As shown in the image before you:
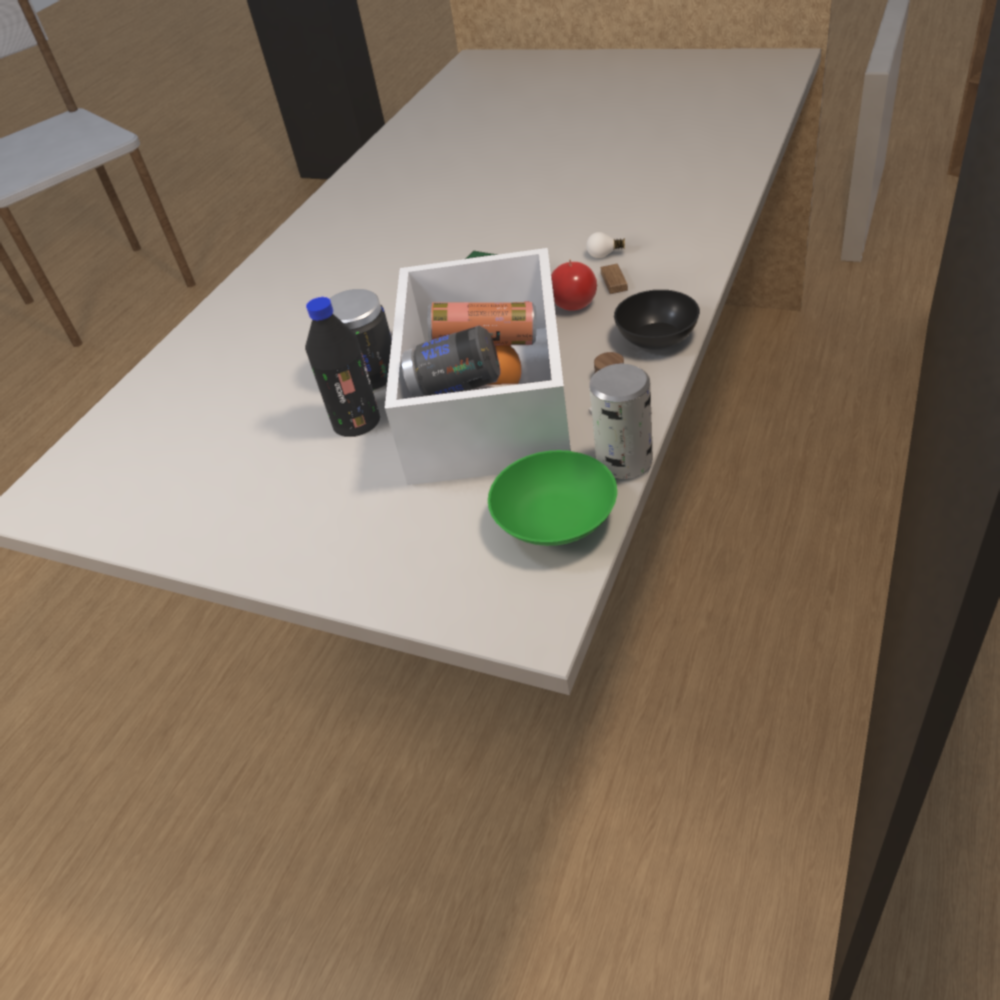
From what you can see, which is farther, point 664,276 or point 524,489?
point 664,276

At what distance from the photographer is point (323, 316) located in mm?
1090

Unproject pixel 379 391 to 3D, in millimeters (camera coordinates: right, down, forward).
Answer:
(-164, -148, 1259)

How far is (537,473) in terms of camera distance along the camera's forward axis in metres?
1.07

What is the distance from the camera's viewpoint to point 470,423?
105.1cm

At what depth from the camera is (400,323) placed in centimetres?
115.1

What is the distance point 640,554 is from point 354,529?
86.7cm

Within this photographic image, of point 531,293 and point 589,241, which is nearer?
point 531,293

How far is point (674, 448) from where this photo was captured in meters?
2.02

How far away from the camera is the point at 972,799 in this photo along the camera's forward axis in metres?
1.38

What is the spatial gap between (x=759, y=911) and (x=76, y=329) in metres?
2.42

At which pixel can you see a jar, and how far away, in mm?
[451,363], 1046 mm

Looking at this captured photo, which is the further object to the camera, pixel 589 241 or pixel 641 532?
pixel 641 532

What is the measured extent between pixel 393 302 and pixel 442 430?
0.43m

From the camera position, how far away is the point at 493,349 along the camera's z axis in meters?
1.08

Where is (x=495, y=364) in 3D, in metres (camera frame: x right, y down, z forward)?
(-0.005, -0.156, 1.068)

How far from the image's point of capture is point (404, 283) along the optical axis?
3.996 feet

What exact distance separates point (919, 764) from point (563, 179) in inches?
46.86

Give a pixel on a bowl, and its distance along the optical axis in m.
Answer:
[656, 318], 1.275 m
